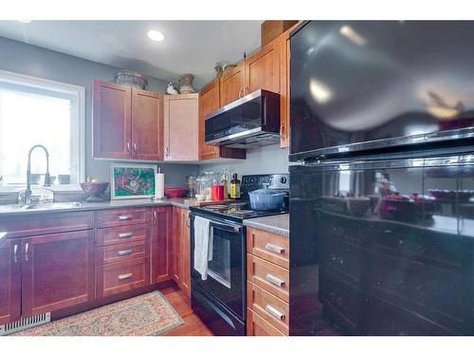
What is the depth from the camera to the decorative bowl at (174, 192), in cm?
274.6
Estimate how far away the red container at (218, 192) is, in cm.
220.5
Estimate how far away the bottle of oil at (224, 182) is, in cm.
237.1
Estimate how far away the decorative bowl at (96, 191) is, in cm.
228.3
